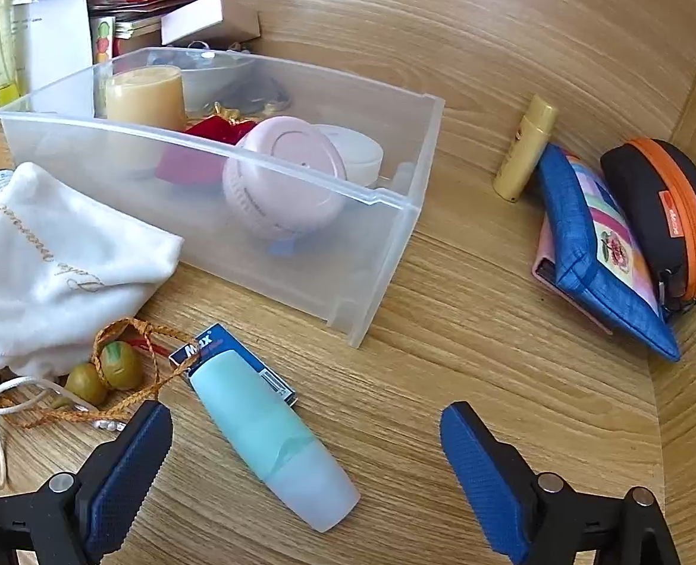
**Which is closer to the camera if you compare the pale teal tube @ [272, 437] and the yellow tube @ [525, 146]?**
pale teal tube

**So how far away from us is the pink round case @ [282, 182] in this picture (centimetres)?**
12.0

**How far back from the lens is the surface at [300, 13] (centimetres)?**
29.2

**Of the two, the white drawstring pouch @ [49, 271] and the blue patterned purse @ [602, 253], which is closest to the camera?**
white drawstring pouch

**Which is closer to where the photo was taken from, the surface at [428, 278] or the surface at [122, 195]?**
surface at [122, 195]

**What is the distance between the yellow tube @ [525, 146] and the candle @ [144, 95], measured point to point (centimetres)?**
29.1

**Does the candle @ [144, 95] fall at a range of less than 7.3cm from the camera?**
no

